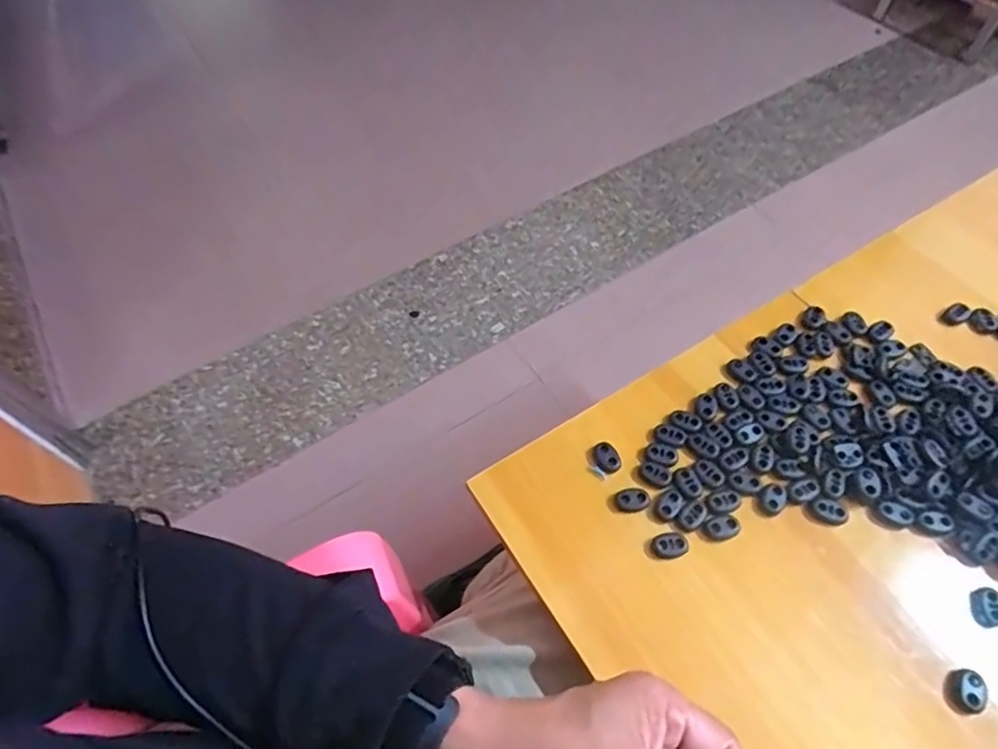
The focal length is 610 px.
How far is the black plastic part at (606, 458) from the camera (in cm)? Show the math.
Opposite edges: (598, 443), (613, 473)
Physical span: about 2.2 cm
Apparent span = sqrt((613 - 598)^2 + (473 - 443)^2) = 34 px
Depth = focal length * physical span / apparent span = 610 * 2.2 / 34 = 39.5 cm
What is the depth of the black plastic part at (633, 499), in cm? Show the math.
Opposite edges: (613, 500), (650, 500)
Physical span: about 2.4 cm
Apparent span = 650 - 613 = 37 px
Depth = focal length * physical span / apparent span = 610 * 2.4 / 37 = 39.6 cm
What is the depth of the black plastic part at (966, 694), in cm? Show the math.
Opposite edges: (966, 668), (966, 714)
Physical span: about 2.5 cm
Apparent span = 714 - 668 = 46 px
Depth = focal length * physical span / apparent span = 610 * 2.5 / 46 = 33.2 cm
